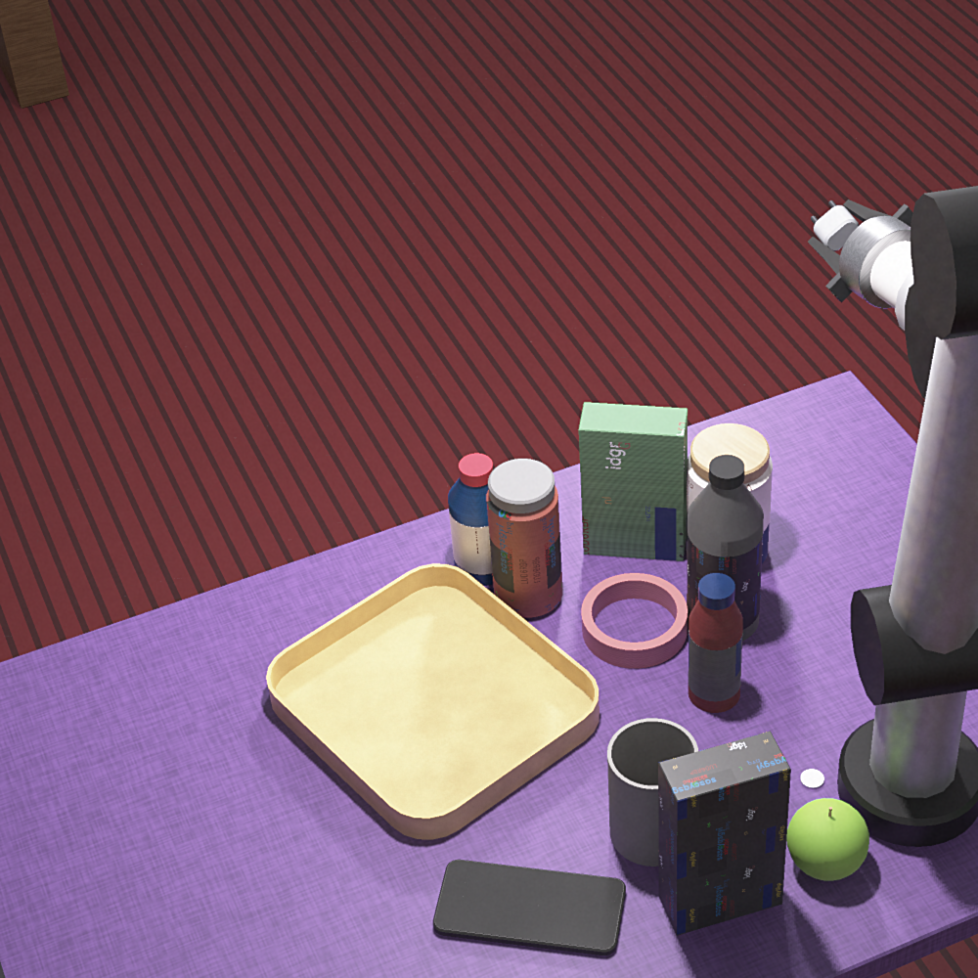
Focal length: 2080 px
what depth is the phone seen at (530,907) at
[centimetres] The range from the camera to the phone seen at (530,907) is 164 cm.
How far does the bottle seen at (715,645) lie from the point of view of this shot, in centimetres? The bottle seen at (715,645) is at a depth of 173 cm.
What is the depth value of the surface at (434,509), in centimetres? The distance between the camera and the surface at (434,509) comes out to 316 cm.
